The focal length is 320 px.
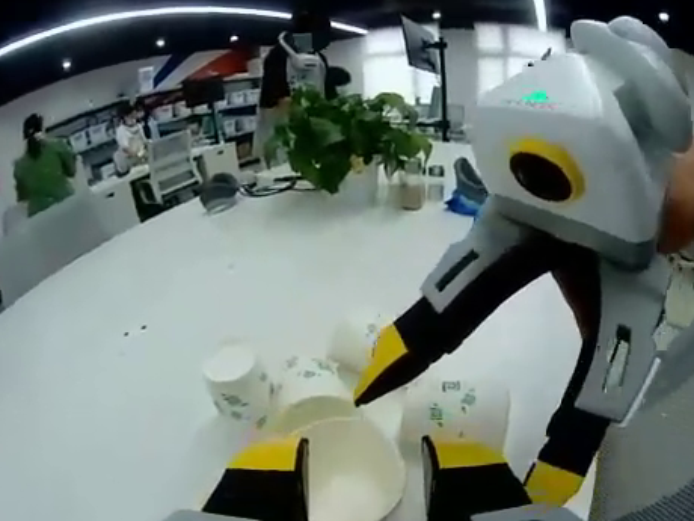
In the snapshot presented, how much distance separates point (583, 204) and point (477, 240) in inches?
2.74

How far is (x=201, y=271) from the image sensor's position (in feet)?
1.86

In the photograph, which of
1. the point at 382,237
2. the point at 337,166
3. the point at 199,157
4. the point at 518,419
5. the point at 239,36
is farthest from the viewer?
the point at 239,36

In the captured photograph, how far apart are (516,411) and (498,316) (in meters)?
0.16

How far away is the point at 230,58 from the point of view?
5001 mm

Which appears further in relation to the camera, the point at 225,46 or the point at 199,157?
the point at 225,46

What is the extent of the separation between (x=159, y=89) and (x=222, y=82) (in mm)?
1795

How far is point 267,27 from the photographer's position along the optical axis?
463.0 cm

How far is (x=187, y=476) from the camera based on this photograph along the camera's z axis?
0.22 m

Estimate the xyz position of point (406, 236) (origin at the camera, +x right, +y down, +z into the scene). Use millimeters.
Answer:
(119, -49, 635)

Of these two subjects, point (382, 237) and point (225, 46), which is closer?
point (382, 237)

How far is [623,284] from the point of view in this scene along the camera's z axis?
3.44 inches

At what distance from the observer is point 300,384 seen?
242mm

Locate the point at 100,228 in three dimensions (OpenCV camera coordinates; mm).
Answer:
(-2011, -312, 2025)

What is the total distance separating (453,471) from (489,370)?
0.28 metres

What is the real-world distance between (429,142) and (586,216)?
0.75m

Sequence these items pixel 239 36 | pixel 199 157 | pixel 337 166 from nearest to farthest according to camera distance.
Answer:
1. pixel 337 166
2. pixel 199 157
3. pixel 239 36

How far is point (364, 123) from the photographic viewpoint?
674 millimetres

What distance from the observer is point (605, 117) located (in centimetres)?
5.7

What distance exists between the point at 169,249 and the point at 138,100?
205.35 inches

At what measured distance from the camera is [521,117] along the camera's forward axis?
0.08 meters

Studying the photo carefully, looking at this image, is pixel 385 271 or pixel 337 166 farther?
pixel 337 166

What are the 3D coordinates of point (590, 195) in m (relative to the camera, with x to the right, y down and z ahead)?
(0.074, -0.022, 0.076)
